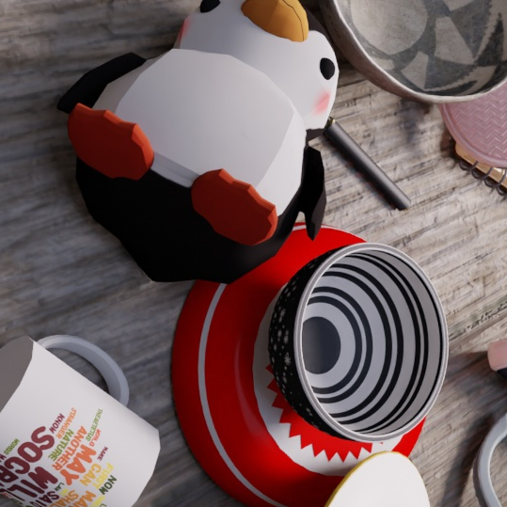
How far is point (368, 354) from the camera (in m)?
0.51
